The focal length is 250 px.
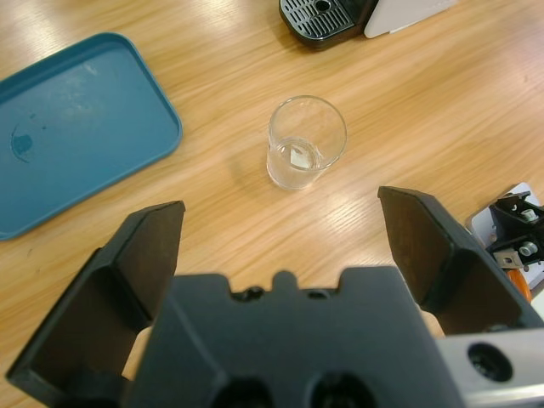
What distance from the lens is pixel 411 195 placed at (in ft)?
0.309

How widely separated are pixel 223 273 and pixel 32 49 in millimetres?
352

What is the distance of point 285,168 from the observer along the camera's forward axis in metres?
0.251

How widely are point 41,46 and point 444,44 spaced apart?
1.741 feet

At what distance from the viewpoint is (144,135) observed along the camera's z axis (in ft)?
0.937

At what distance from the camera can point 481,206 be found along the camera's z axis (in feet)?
1.087

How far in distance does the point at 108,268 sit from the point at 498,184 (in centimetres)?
44.3

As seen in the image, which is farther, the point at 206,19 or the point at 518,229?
the point at 206,19

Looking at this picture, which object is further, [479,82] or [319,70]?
[479,82]

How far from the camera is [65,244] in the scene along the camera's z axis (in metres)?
0.266

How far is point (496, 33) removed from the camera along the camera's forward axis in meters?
0.374

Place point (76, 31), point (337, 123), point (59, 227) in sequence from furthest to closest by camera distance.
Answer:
point (76, 31), point (59, 227), point (337, 123)

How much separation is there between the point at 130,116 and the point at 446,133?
1.311ft

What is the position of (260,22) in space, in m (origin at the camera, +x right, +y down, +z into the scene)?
(-0.022, -0.258, 0.328)

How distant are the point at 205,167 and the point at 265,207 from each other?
0.084 metres

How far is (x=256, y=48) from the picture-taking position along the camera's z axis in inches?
12.69

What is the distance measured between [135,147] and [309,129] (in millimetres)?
200

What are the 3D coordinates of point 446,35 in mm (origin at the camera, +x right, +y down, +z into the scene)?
(247, -271, 361)

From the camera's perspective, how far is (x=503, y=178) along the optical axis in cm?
34.1

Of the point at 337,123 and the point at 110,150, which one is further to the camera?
the point at 110,150

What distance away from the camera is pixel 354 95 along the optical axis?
13.01 inches

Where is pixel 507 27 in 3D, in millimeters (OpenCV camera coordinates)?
(365, -306, 380)

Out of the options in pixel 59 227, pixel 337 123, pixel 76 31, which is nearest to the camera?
pixel 337 123
